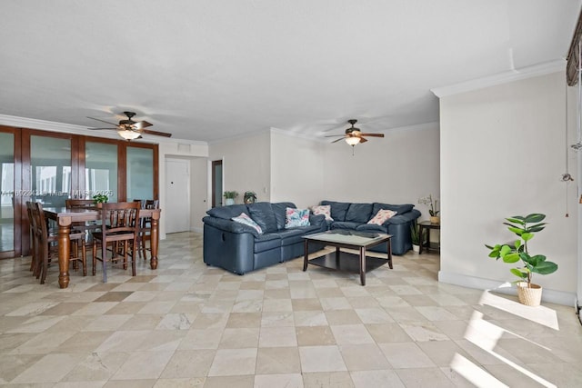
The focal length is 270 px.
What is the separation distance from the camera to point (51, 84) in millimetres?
3346

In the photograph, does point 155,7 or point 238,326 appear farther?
point 238,326

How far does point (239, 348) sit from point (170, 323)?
80 centimetres

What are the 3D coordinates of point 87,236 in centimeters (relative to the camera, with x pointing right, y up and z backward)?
(-431, -91, -572)

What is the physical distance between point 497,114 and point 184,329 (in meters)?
4.06

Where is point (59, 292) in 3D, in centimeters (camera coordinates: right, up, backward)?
(-276, -117, -322)

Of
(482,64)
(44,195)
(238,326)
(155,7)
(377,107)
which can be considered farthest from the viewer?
(44,195)

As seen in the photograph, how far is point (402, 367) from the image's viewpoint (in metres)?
1.83

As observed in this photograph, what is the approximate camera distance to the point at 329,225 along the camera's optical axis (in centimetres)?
596

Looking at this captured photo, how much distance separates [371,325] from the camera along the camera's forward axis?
7.83 ft

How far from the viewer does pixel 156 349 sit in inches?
80.6

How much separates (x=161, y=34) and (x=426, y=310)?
11.6 ft

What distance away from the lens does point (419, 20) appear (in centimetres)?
212

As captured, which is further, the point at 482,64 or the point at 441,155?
the point at 441,155

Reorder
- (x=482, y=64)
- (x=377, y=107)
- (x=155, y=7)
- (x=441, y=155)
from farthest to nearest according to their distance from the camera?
(x=377, y=107) > (x=441, y=155) > (x=482, y=64) > (x=155, y=7)

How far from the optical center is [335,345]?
2086mm

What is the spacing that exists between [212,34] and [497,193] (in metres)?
3.49

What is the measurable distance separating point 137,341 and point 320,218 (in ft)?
13.1

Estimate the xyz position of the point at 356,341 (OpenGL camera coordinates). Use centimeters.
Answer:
(52, -117, -214)

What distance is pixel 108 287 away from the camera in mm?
3381

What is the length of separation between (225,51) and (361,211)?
4.56m

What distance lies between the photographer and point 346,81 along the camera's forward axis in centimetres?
331

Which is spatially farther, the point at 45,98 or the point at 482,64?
the point at 45,98
